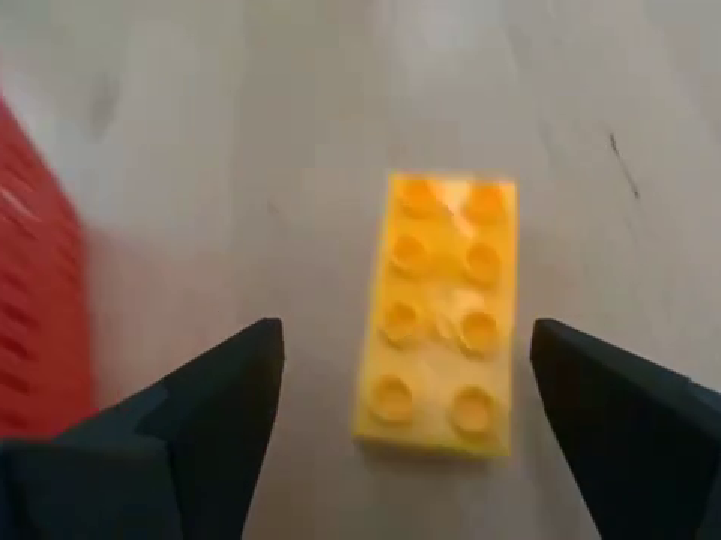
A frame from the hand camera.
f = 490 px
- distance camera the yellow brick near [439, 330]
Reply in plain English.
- From the viewpoint of this photo, the yellow brick near [439, 330] is 10.1 centimetres away.
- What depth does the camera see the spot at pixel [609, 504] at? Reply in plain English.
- The spot at pixel [609, 504] lies at roughly 8.0 centimetres from the camera.
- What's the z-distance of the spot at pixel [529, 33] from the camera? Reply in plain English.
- The spot at pixel [529, 33] appears at a camera distance of 16.6 centimetres.
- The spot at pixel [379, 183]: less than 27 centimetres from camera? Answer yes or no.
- Yes
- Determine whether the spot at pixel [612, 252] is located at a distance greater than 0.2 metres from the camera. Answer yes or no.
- No
